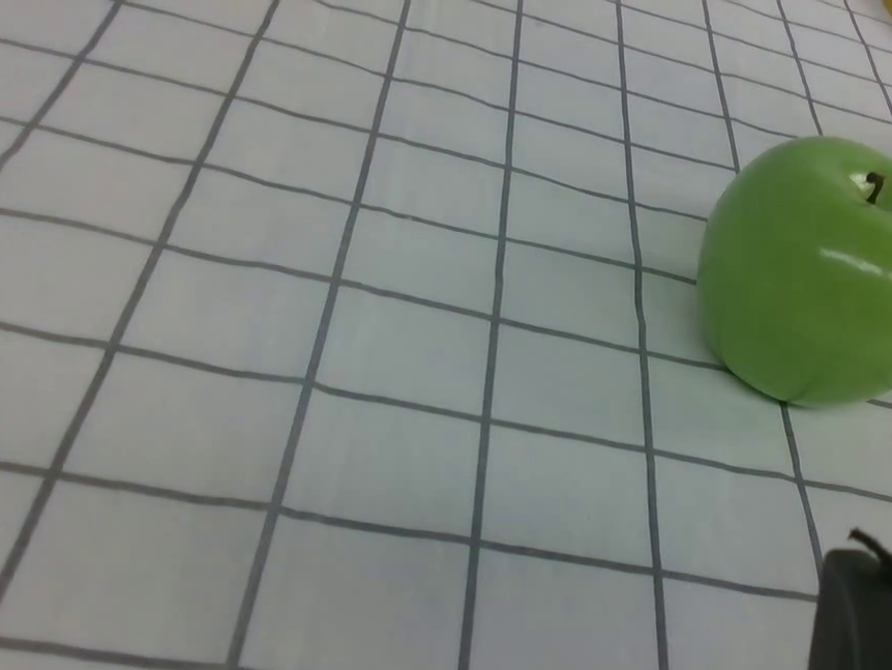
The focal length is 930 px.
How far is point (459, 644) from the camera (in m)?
0.210
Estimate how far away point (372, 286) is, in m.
0.278
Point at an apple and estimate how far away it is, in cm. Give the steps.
Position in the image: (833, 265)
Edge pixels: (766, 394), (891, 161)
Apparent size = √((891 - 766)² + (394 - 161)²) = 264 px
Real size ≈ 7.7 cm
Depth = focal length × real size / apparent size = 930 × 7.7 / 264 = 27.1 cm
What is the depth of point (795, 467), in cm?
28.0
